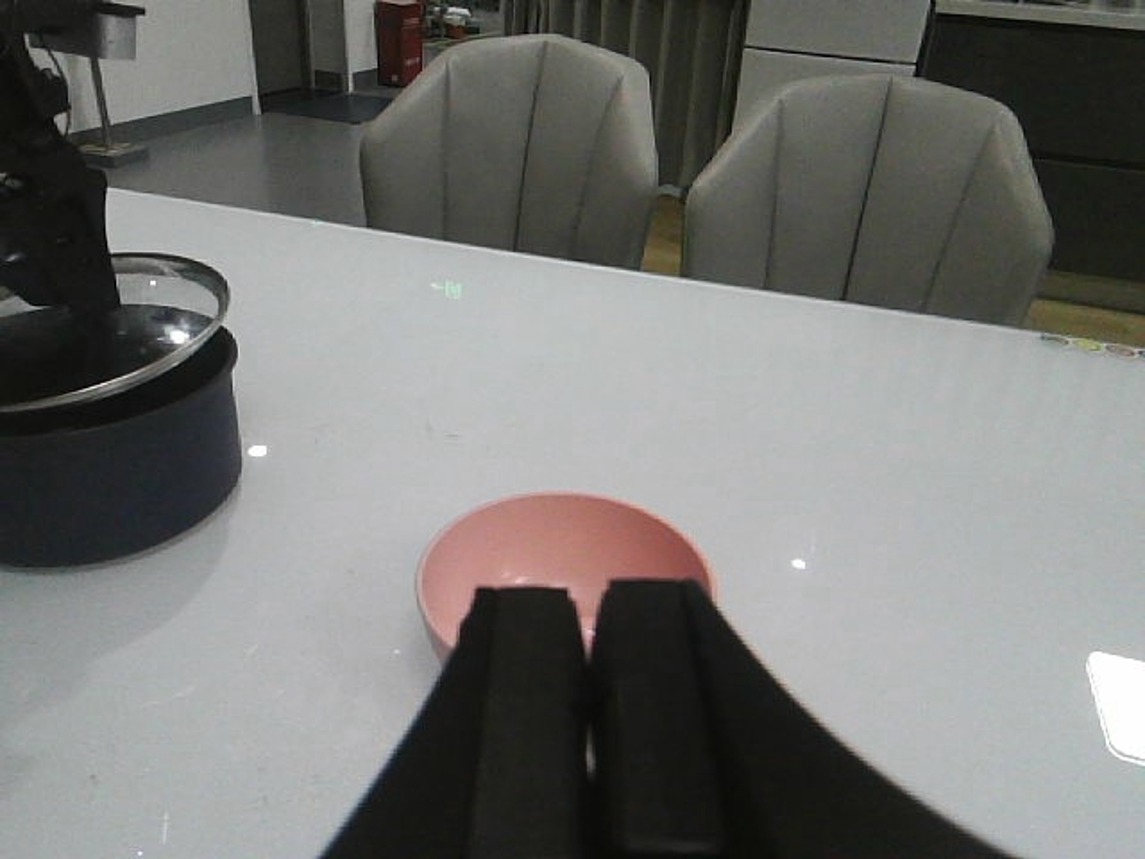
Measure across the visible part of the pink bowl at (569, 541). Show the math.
Actual size ≈ 13.4 cm
Edges: (418, 581), (701, 557)
Size in the image = √((701 - 418)² + (581 - 557)²) = 284 px
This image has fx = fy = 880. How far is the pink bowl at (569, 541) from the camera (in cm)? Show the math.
Distance = focal length × actual size / size in the image = 880 × 13.4 / 284 = 41.5 cm
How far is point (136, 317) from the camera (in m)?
0.50
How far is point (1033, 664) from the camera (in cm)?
45.1
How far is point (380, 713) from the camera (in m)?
0.40
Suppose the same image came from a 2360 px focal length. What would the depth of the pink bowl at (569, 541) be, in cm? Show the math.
Distance = focal length × actual size / size in the image = 2360 × 13.4 / 284 = 111.4 cm
